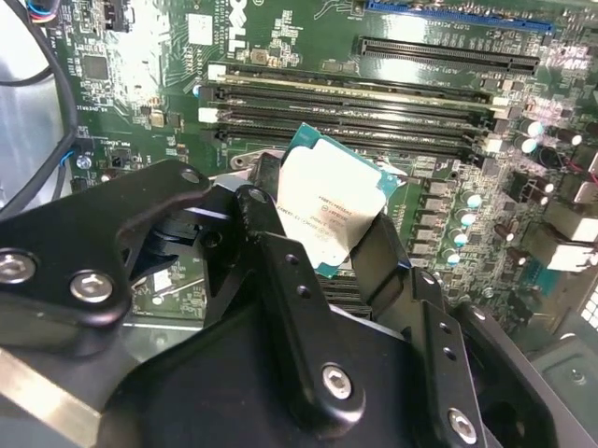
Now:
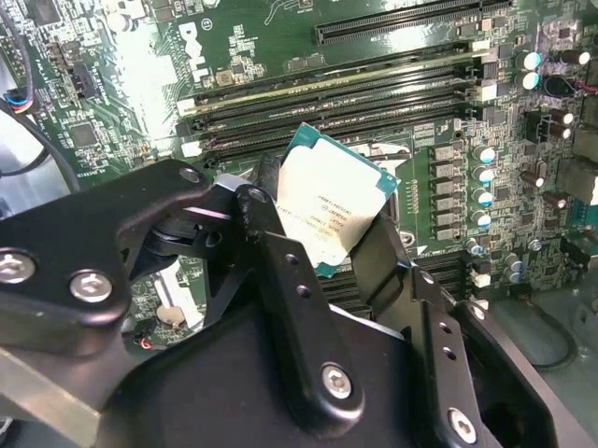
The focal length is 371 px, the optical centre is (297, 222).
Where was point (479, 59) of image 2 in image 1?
[493, 113]
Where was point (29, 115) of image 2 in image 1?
[43, 28]
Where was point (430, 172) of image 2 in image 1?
[419, 202]
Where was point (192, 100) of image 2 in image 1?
[223, 67]
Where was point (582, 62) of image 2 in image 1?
[574, 142]
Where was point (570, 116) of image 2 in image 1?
[551, 186]
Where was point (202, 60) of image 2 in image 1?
[242, 32]
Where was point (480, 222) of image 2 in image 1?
[450, 259]
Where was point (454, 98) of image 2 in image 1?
[461, 141]
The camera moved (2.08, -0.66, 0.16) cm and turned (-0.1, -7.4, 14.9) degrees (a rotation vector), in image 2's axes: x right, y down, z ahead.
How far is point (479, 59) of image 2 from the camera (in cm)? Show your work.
Match in image 1: (493, 113)
Lens distortion: small
Without the rotation = (493, 113) rotated by (0.1, 7.4, -14.9) degrees = (520, 47)
Shift in x = 520 - 479 = 41 px
Pixels from centre = 520 - 297 = 223 px
Depth = (focal length · move right - pixels from centre · move ahead) / shift = (371 · 2.08 - 223 · 0.16) / 41 = (771.68 - 35.68) / 41 = 736 / 41 = 18.0 cm
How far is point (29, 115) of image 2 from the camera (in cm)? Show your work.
Match in image 1: (43, 28)
Lens distortion: small
Without the rotation = (43, 28) rotated by (0.1, 7.4, -14.9) degrees = (71, 103)
Shift in x = 71 - 29 = 42 px
Pixels from centre = 71 - 297 = -226 px
Depth = (focal length · move right - pixels from centre · move ahead) / shift = (371 · 2.08 - (-226) · 0.16) / 42 = (771.68 - (-36.16)) / 42 = 807.84 / 42 = 19.2 cm
